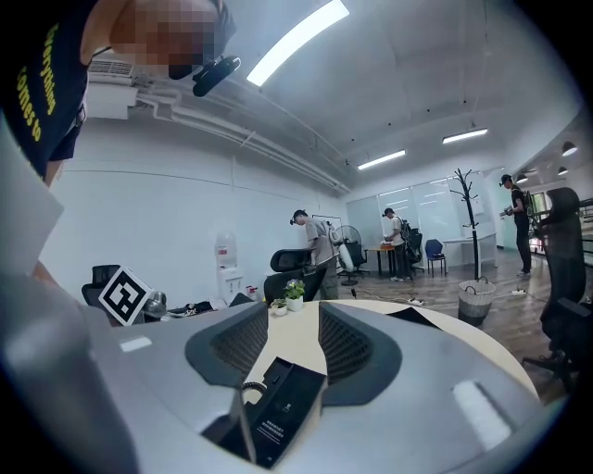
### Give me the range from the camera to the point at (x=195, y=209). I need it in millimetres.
Around 1677 mm.

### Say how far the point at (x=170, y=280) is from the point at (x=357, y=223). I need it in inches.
Around 189.2 in.

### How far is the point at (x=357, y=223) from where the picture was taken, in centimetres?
Around 441.6 cm.

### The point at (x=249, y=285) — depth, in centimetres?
Around 209.1 cm.

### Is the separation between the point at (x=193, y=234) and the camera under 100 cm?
No.

